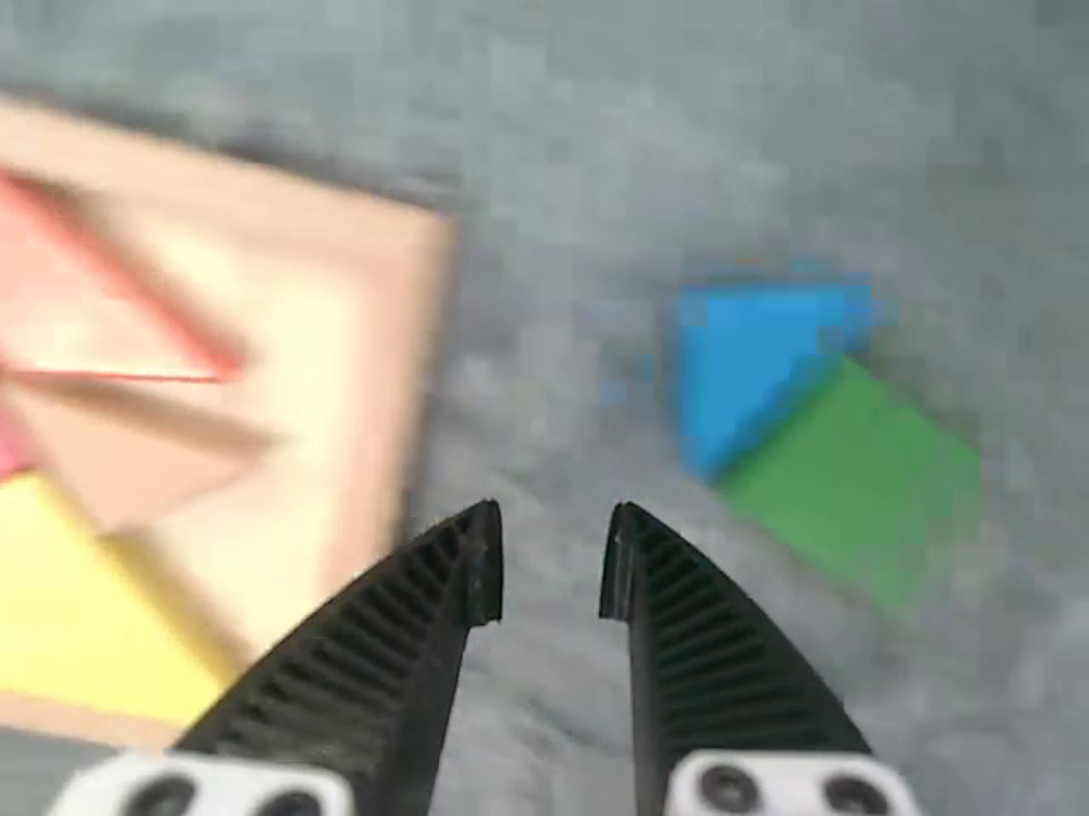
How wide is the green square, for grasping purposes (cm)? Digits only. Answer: 3.6
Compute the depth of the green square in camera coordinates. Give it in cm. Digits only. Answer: 14.9
